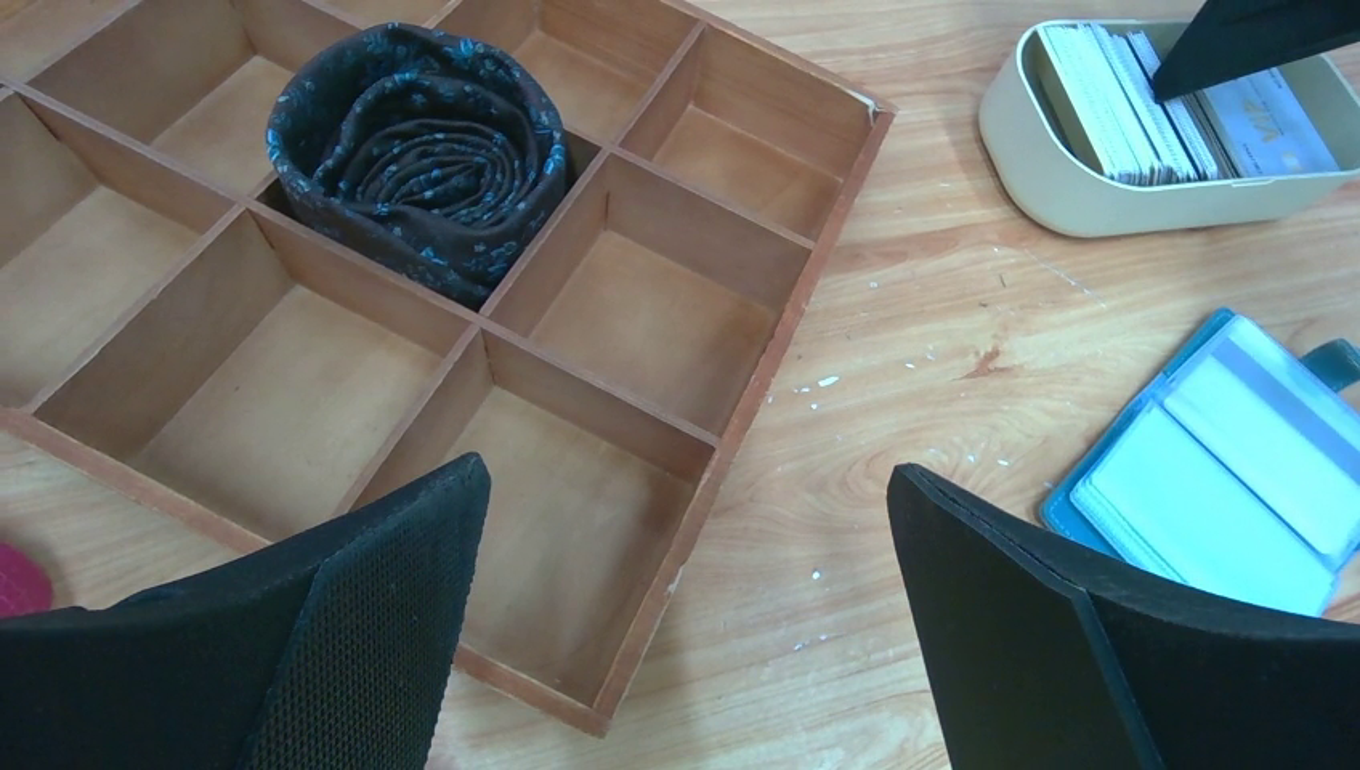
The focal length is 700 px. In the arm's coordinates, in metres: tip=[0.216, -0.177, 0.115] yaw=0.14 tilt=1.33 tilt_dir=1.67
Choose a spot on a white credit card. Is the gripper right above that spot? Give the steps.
White credit card: at (1267, 132)
Where the gripper would land: (643, 570)
Gap right in the picture ~ 0.297 m
Gap up in the picture ~ 0.224 m
Picture right, in the arm's axes = (cos(yaw), sin(yaw)) = (cos(0.14), sin(0.14)) = (0.990, 0.140)
Picture up, in the arm's axes = (-sin(yaw), cos(yaw)) = (-0.140, 0.990)
Move = gap right * picture right + gap up * picture up = 0.297 * (0.990, 0.140) + 0.224 * (-0.140, 0.990) = (0.263, 0.263) m
New position = tip + move = (0.216, -0.177) + (0.263, 0.263) = (0.479, 0.086) m
Distance to move = sqrt(0.263**2 + 0.263**2) = 0.372 m
Lined up (within 0.02 m)? 0.372 >= 0.02, so no
